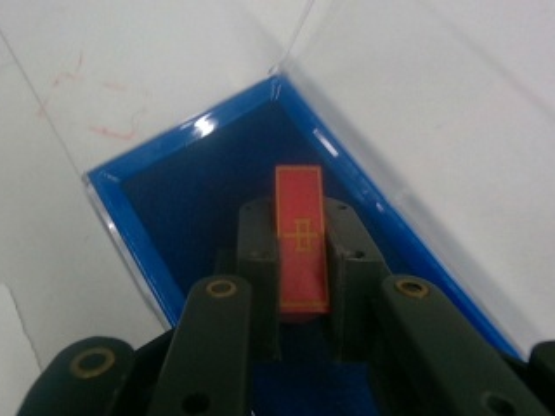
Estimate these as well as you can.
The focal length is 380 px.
1. What's the distance to the spot at pixel column 252, row 162 from the camera position?
134 mm
2. What's the distance to the spot at pixel column 510, row 274 from the camera position?
142 mm
3. What's the distance to the spot at pixel column 344, row 103 from the camera position?
164 mm
4. What's the distance to the spot at pixel column 465, row 82 from the camera position?
173 mm
5. What's the distance to the spot at pixel column 124, row 106 from the camera position?
157 mm
6. What's the distance to the spot at pixel column 403, row 101 from the camera position?
167 mm
7. Please verify whether the lens is less than 100 mm from the spot at pixel column 266, row 65.
no
8. Taking depth into account, what's the distance between the spot at pixel column 252, row 162 and the spot at pixel column 465, row 82?
109 mm
